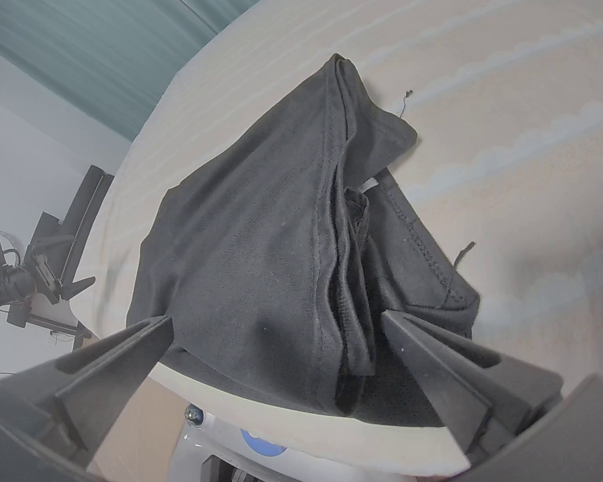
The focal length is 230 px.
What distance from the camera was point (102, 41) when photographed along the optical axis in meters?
0.881

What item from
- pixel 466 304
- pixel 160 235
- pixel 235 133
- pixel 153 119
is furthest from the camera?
pixel 153 119

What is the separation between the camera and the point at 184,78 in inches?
30.50

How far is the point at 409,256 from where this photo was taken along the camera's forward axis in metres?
0.117

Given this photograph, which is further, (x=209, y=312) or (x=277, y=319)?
(x=209, y=312)

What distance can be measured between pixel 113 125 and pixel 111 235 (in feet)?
7.187

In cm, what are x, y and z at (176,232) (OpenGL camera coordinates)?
(-13.1, 0.6, -22.0)

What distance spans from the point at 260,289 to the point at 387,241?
0.079 m

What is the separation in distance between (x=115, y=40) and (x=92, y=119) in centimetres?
101.6

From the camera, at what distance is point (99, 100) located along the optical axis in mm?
1349

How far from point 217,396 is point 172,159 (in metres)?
0.405

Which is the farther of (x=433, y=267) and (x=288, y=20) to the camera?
(x=288, y=20)

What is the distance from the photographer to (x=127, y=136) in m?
1.841

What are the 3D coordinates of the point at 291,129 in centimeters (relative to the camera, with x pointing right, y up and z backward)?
(-0.6, 8.9, -16.9)

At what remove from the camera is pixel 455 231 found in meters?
0.110

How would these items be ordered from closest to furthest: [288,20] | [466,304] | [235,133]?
[466,304]
[235,133]
[288,20]

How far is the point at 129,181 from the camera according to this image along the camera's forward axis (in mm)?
545

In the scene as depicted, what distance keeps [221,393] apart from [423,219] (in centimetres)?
17.9

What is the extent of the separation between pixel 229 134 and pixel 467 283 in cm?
30.3

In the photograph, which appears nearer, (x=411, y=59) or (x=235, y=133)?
(x=411, y=59)

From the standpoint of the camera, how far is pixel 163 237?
0.232 metres

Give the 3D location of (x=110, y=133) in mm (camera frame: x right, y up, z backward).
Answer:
(-1977, 1069, -1704)

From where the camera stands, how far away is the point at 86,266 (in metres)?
0.533
